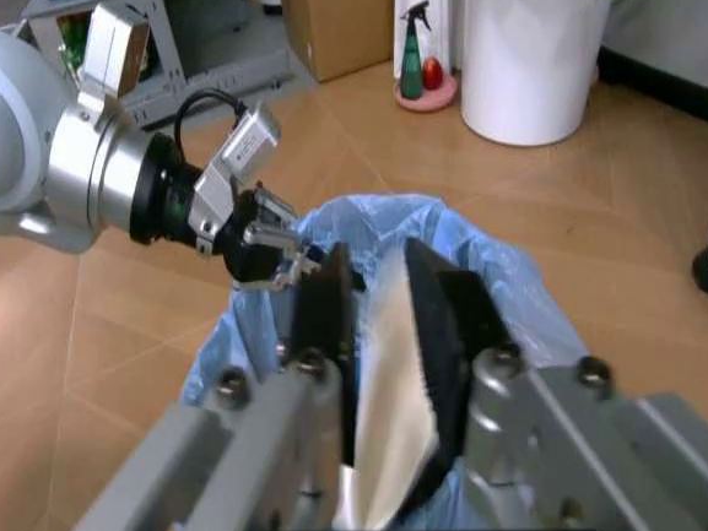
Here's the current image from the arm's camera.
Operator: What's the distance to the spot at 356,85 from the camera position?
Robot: It's 152.8 centimetres away.
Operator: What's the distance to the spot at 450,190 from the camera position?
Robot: It's 105.3 centimetres away.
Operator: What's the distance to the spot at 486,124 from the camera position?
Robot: It's 116.7 centimetres away.
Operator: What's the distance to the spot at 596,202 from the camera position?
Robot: It's 96.6 centimetres away.
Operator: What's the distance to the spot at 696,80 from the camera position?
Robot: It's 113.7 centimetres away.
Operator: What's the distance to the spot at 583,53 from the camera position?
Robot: It's 102.6 centimetres away.
